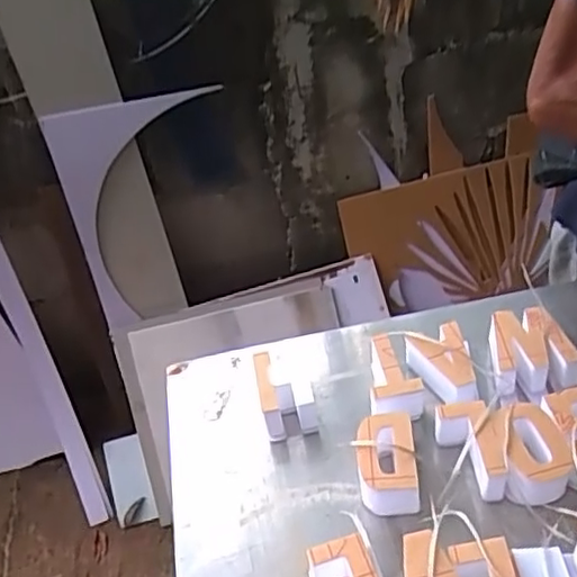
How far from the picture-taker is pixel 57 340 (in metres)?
1.648

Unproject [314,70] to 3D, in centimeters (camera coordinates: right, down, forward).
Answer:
(4.9, -40.8, 131.2)

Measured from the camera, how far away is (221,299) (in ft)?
5.069

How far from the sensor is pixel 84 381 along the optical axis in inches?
64.27

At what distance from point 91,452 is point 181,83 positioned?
86.8 centimetres

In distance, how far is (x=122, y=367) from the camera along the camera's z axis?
152.7 cm

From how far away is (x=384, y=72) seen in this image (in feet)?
4.441

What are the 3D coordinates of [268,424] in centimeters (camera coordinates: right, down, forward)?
(-2.1, 14.1, 73.2)

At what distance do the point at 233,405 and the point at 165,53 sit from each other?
0.742 m

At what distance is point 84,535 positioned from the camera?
60.43 inches

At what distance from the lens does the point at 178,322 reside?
5.035 feet

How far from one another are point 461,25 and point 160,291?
2.653 feet

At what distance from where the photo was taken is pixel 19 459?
1701 millimetres

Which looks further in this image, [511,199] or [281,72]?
[511,199]

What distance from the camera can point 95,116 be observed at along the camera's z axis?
131.0 cm

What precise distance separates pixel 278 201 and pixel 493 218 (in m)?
0.503

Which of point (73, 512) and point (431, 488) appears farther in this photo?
point (73, 512)

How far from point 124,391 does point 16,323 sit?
0.938 ft

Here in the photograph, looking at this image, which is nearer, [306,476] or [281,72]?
[306,476]

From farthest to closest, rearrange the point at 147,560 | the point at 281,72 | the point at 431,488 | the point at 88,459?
the point at 88,459 → the point at 147,560 → the point at 281,72 → the point at 431,488

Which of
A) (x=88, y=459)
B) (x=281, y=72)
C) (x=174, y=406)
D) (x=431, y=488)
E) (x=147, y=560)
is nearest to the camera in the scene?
(x=431, y=488)

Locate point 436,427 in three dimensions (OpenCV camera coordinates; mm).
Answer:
(147, 138, 690)

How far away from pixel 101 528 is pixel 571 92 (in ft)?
4.261
